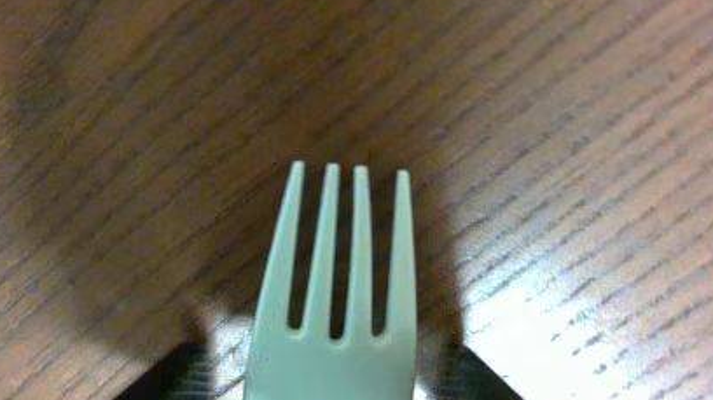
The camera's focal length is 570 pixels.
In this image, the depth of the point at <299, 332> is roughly 8.3 centimeters.
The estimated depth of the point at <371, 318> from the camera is 8.4 centimeters.
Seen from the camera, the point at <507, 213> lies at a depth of 8.6 centimeters.
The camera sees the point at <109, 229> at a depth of 8.5 centimeters.
